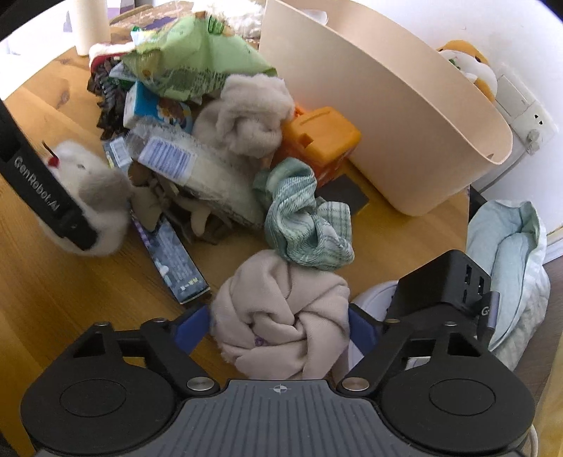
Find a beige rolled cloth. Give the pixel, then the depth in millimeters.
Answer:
(282, 323), 118 millimeters

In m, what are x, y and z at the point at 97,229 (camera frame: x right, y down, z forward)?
(-0.121, -0.012, 0.148)

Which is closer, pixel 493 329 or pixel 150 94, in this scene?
pixel 493 329

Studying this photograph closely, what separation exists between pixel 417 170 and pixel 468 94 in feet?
0.650

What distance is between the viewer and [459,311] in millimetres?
111

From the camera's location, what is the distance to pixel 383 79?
0.158 meters

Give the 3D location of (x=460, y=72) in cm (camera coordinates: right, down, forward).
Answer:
(24.3, -23.1, 22.5)

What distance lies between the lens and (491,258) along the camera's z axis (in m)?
0.332

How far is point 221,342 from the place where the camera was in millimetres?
140

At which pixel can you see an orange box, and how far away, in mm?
(324, 141), 156 mm

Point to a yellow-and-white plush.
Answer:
(472,67)

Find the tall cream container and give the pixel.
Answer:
(405, 116)

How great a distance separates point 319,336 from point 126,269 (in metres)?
0.149

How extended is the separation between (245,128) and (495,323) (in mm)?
175

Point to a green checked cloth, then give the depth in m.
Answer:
[303, 214], 0.143 m

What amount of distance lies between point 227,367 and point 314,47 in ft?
0.891

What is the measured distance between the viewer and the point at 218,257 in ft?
0.636

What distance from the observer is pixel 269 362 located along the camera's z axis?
117 millimetres

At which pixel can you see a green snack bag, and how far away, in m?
(190,60), 0.142 m

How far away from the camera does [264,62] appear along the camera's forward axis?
16.0 centimetres

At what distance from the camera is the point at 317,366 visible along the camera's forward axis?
0.117 metres

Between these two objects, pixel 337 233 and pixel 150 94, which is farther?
pixel 150 94

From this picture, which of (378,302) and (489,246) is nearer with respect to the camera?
(378,302)
